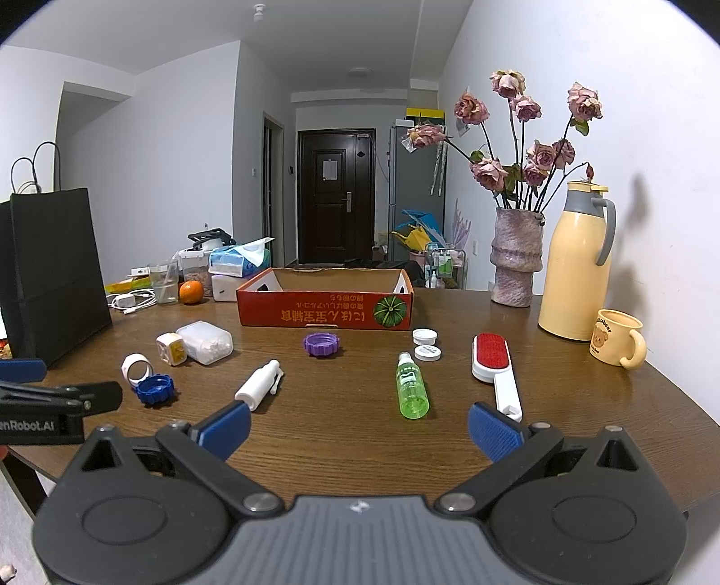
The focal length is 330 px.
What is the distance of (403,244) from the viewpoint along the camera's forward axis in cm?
304.3

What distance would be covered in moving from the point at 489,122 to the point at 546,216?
3.103ft

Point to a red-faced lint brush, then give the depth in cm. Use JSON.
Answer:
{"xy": [495, 369], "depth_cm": 41.9}

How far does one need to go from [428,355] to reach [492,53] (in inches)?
75.36

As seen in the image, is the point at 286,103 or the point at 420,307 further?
the point at 286,103

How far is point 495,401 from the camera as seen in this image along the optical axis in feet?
1.286

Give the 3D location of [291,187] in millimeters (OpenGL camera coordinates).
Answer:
(-1033, 2025, -4566)

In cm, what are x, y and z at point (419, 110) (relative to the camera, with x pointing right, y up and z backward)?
(59.0, 221.3, -290.1)

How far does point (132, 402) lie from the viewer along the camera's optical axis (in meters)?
0.360

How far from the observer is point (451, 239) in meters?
2.796

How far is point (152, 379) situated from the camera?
0.384 meters

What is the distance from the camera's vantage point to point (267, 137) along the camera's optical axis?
3.590 m

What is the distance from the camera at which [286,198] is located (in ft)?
14.424

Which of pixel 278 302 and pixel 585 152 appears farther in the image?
pixel 585 152

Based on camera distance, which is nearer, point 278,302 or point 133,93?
point 278,302

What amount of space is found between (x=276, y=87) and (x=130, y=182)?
2.164m

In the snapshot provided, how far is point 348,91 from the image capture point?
3974 millimetres

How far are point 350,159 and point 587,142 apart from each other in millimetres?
4399

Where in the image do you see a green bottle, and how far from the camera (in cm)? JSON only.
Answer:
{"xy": [412, 390], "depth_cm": 36.5}
